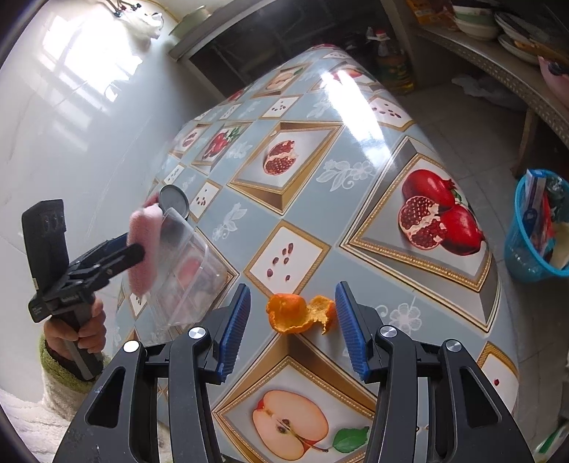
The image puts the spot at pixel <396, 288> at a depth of 13.6 cm.
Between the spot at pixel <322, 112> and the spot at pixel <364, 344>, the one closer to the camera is the spot at pixel <364, 344>.
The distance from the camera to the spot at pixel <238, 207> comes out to 27.9 cm.
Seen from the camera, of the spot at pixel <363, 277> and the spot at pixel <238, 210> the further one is the spot at pixel <238, 210>.
